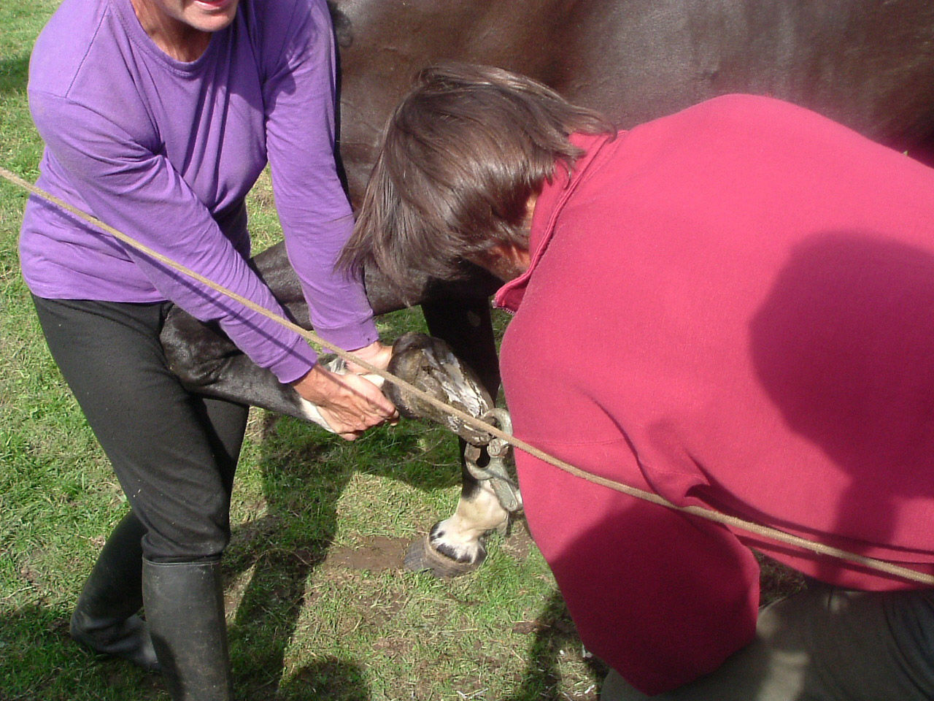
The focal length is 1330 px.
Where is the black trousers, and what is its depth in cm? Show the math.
Position in the image: (149, 423)
Edge pixels: (79, 300), (220, 554)
Size in pixels = √((220 − 79)² + (554 − 300)²) = 291 px
Real size ≈ 48.7 cm
Distance = focal length × real size / size in pixels = 1330 × 48.7 / 291 = 222.6 cm
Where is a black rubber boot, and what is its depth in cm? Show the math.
Position in the image: (117, 599)
Edge pixels: (113, 655), (128, 513)
Size in pixels = √((128 − 113)² + (655 − 513)²) = 143 px
Real size ≈ 27.0 cm
Distance = focal length × real size / size in pixels = 1330 × 27.0 / 143 = 251.1 cm
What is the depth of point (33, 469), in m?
2.957
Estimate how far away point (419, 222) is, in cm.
191.2
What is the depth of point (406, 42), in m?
2.549
